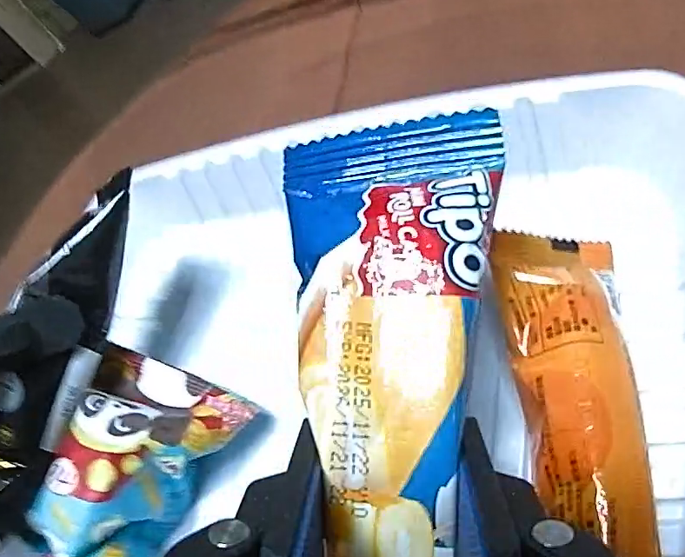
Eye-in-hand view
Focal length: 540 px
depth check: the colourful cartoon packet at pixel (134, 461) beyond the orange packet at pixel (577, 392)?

yes

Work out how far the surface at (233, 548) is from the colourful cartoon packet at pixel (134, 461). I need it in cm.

approx. 10.5 cm

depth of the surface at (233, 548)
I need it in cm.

approx. 7.3 cm

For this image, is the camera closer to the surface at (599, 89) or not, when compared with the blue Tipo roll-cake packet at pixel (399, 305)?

no

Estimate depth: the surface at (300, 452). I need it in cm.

approx. 10.2 cm

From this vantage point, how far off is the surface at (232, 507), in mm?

approx. 179 mm

